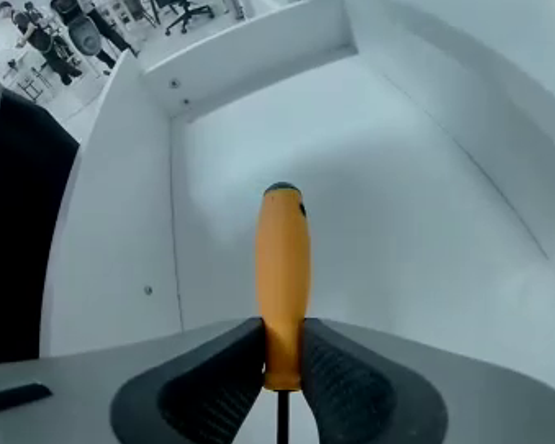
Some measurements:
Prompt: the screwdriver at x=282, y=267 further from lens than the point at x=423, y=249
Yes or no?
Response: No

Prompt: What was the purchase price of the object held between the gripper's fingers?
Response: The price of the held object cannot be determined from the photo.

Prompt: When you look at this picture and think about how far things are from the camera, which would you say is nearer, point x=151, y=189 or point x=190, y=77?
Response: Point x=151, y=189

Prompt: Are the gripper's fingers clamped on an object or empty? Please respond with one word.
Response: Clamped

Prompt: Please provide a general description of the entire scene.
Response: A gripper with dark fingers holds a screwdriver with an orange handle above a white, shallow, walled surface. The surface is otherwise empty. In the upper left background, people and an office chair are visible in a bright room.

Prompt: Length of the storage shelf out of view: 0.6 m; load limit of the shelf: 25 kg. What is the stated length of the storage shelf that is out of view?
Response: 0.6 m

